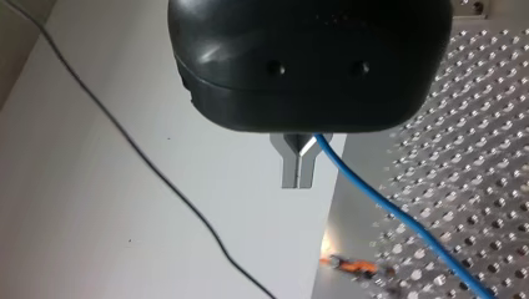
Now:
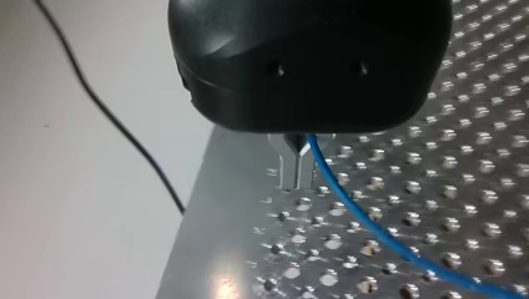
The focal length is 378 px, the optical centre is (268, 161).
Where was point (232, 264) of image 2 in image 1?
out of view
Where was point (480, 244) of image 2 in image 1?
out of view
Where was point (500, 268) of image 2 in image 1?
out of view
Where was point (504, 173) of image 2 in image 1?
out of view
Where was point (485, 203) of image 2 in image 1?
out of view
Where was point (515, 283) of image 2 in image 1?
out of view
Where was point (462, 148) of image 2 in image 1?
out of view
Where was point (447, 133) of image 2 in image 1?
out of view
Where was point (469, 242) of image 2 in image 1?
out of view
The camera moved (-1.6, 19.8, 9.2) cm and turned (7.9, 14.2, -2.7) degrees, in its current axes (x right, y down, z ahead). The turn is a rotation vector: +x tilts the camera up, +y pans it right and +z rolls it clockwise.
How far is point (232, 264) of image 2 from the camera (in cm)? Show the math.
In image 1: out of view, so can't triangulate
Depth ≈ 21.5 cm
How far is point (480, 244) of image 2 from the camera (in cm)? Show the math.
In image 1: out of view, so can't triangulate
Depth ≈ 20.1 cm
